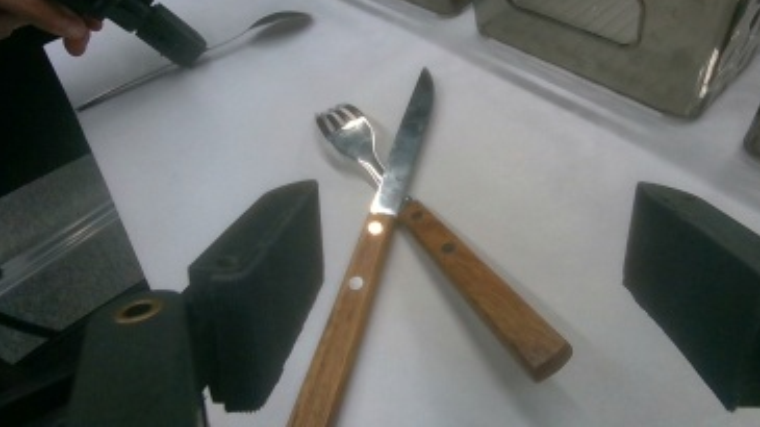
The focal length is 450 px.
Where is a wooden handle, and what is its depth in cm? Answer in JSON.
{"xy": [538, 348], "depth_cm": 14.1}
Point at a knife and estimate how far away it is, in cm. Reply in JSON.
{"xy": [340, 323], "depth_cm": 17.6}
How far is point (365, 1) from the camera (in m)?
0.362
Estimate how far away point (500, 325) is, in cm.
15.1
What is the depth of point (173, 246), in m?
0.231
